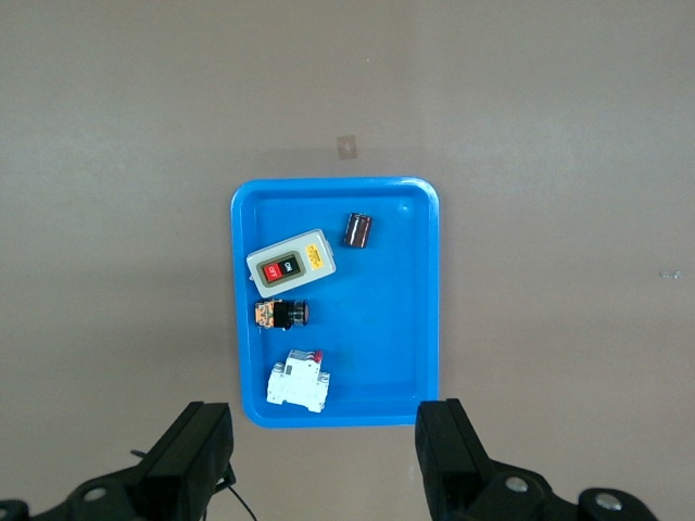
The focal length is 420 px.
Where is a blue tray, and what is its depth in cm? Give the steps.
Position in the image: (373, 325)
Opposite edges: (334, 179), (338, 425)
Size in pixels = sqrt((338 - 334)^2 + (425 - 179)^2) = 246 px
True size: about 32.7 cm
Distance = focal length * true size / size in pixels = 420 * 32.7 / 246 = 55.8 cm
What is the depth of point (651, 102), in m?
0.541
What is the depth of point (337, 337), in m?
0.582
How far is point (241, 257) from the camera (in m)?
0.533
